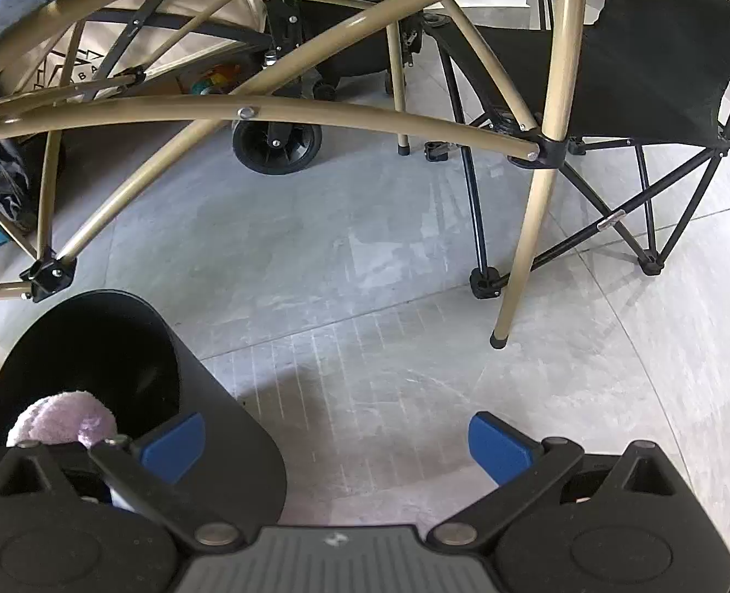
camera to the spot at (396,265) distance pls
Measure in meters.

around 0.612 m

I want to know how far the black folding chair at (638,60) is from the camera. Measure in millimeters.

around 408 mm

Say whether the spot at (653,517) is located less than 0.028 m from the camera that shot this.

no

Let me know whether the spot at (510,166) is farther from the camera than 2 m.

no

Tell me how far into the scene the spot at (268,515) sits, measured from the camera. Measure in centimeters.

around 38.0 cm

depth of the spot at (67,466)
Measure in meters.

around 0.067 m

